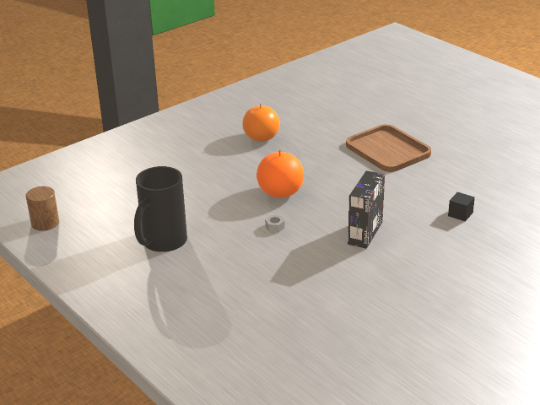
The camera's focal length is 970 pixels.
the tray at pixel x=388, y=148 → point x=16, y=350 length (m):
1.01
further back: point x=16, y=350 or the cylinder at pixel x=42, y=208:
point x=16, y=350
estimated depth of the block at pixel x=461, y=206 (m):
1.44
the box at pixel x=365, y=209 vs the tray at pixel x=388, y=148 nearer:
box
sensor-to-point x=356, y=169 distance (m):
1.59
